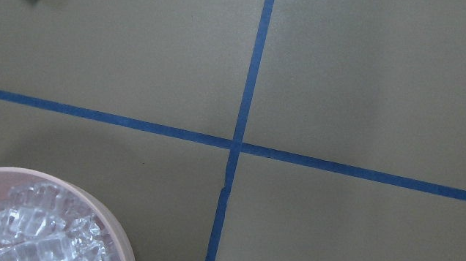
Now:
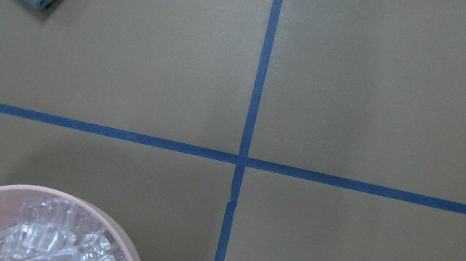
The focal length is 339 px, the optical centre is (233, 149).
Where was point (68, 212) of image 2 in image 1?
[57, 197]
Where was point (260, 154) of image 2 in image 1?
[255, 139]
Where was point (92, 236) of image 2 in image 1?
[81, 221]
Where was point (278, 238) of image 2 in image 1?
[273, 225]
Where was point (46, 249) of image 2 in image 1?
[34, 234]
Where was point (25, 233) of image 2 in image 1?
[12, 218]
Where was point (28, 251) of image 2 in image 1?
[15, 236]
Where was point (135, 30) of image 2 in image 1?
[127, 12]
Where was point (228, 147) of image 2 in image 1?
[222, 132]
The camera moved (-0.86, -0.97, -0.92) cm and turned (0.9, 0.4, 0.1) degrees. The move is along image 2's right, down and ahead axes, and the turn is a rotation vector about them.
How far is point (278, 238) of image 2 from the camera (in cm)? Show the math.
In image 1: (273, 225)
Lens distortion: small
Corrected for the turn = (273, 225) rotated by (-0.9, -0.4, -0.1) degrees = (271, 230)
Parallax in y = 230 - 238 = -8 px, too small to triangulate
Depth by eye ≈ 34.8 cm
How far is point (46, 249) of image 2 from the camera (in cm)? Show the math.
In image 1: (34, 234)
Lens distortion: small
Corrected for the turn = (34, 234) rotated by (-0.9, -0.4, -0.1) degrees = (30, 240)
Parallax in x = 30 - 46 = -16 px
Pixels from centre = 30 - 233 = -203 px
Depth = (focal length × move right - pixels from centre × move ahead) / parallax = (339 × (-0.86) - (-203) × (-0.92)) / (-16) = (-291.54 - 186.76) / (-16) = -478.3 / (-16) = 29.9 cm
